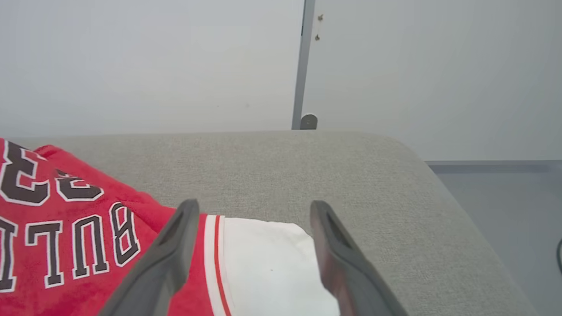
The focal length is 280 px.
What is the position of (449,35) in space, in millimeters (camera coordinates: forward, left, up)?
(660, -370, 269)

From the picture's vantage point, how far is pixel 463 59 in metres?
0.704

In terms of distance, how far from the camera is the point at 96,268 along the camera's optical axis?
0.753 feet

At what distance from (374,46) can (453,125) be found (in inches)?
13.92

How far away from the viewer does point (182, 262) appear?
0.278ft

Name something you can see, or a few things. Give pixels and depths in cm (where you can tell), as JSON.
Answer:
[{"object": "grey floor", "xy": [514, 205], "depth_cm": 87.7}, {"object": "black cable", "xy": [558, 253]}]

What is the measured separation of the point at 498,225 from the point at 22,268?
1.000m

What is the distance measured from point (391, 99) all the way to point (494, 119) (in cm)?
32.3

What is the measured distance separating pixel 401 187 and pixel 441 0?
45.6 cm

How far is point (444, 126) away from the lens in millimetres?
821

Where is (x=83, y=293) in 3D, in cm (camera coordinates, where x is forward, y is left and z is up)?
(21.3, 16.1, -11.1)

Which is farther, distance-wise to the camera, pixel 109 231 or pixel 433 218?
pixel 433 218

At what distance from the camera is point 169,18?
0.488 meters

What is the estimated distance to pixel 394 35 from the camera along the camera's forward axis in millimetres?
638

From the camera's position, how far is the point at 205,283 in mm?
240

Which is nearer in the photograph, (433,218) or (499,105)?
(433,218)

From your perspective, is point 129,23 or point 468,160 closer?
point 129,23

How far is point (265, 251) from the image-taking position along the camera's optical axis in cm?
25.9
